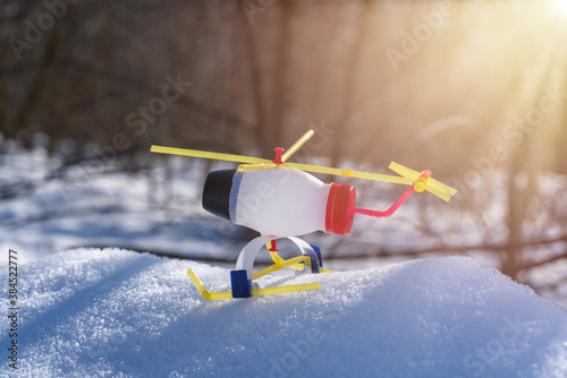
The red plastic piece at 340,208 has a depth from the camera of 452 mm.
Measured from the camera, the closer of point 437,324 and the white plastic bottle at 280,202 is point 437,324.
A string stretched from the red plastic piece at 340,208 to the plastic craft toy at 289,209 would measure 37 mm.
